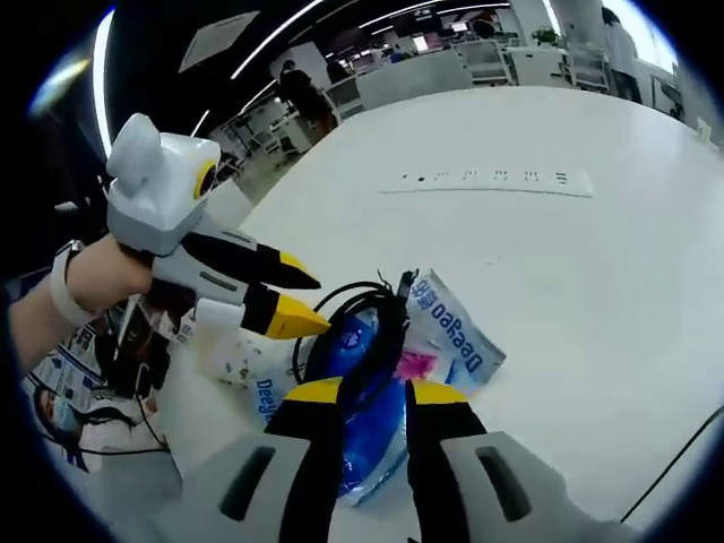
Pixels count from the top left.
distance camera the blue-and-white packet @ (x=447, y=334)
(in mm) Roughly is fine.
~164 mm
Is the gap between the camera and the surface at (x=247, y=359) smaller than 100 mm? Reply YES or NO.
NO
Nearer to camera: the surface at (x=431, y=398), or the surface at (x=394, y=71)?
the surface at (x=431, y=398)
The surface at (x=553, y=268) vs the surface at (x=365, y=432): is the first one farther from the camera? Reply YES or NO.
YES
